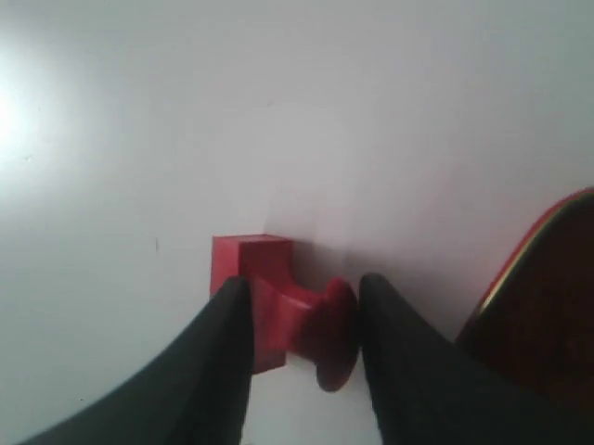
Q: Checking: how far is the spot at pixel (x=153, y=291) from my camera right now? Reply in plain English.
A: The camera is separated from the spot at pixel (x=153, y=291) by 18.0 cm.
Q: Of the spot at pixel (x=53, y=358) and the spot at pixel (x=476, y=294), which is a longer way from the camera? Reply in plain English.
A: As for the spot at pixel (x=53, y=358) and the spot at pixel (x=476, y=294), the farther away is the spot at pixel (x=53, y=358).
Q: i need the depth for the spot at pixel (x=58, y=378)
Reply in plain English.
A: The spot at pixel (x=58, y=378) lies at roughly 20.4 cm from the camera.
